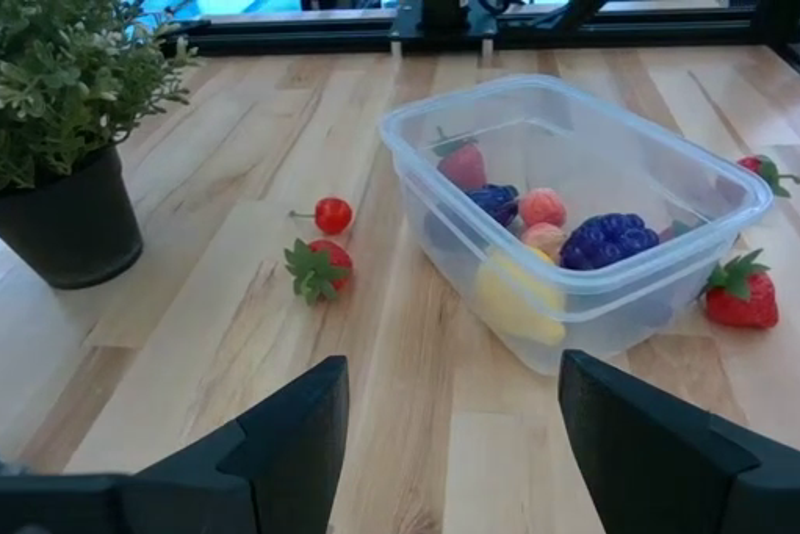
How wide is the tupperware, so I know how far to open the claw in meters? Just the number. 0.17
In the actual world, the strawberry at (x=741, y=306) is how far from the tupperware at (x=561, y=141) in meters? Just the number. 0.14
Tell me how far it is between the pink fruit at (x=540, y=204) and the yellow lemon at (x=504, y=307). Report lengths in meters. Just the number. 0.10
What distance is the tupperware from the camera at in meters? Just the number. 0.32
